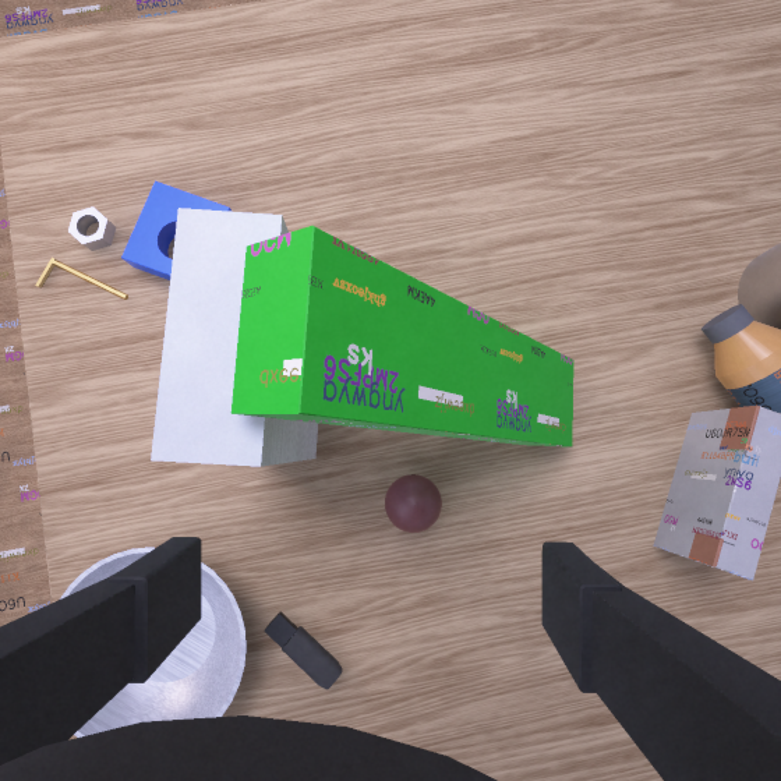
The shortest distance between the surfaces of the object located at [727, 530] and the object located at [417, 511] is 6 inches.
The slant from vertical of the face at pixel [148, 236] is 90 deg.
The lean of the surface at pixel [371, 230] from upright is 90 deg.
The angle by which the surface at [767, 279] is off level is 88 deg.
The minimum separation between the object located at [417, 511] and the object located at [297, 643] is 4 inches.
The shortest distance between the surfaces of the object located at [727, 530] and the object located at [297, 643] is 10 inches.
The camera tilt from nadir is 7 deg.
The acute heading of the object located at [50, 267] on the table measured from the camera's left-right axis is 26 deg.
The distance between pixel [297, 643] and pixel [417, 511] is 5 inches.
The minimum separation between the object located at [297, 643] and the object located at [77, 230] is 12 inches.
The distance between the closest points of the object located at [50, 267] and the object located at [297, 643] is 10 inches.
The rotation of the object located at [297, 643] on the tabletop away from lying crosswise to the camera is 42 deg.
